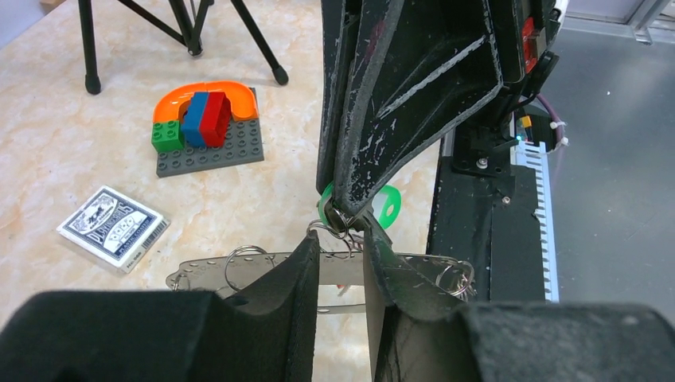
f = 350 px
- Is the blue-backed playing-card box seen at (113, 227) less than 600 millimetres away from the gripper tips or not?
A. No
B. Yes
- B
